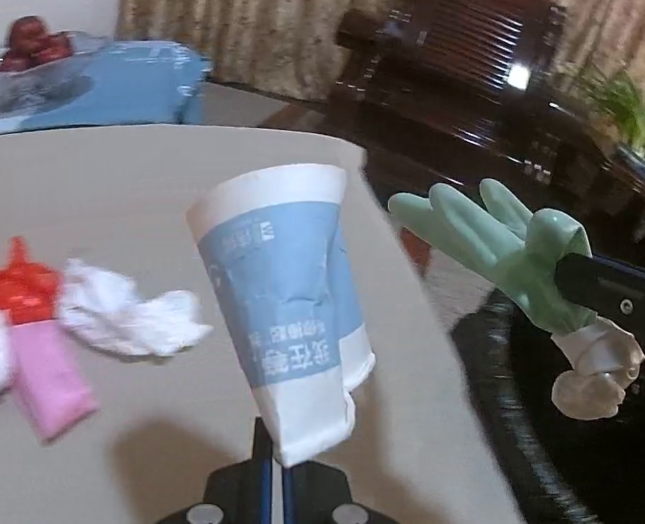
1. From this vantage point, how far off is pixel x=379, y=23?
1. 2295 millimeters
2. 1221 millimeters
2. 1221 millimeters
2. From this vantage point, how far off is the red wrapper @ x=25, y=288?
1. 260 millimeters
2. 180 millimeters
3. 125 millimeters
1. 260 millimeters
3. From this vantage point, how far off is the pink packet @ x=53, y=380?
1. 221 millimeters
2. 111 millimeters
1. 221 millimeters
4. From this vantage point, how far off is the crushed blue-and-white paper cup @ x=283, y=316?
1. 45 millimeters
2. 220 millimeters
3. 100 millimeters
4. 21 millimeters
3. 100 millimeters
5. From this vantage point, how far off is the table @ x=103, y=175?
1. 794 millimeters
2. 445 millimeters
2. 445 millimeters
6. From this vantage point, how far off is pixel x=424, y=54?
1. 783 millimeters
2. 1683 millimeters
2. 1683 millimeters
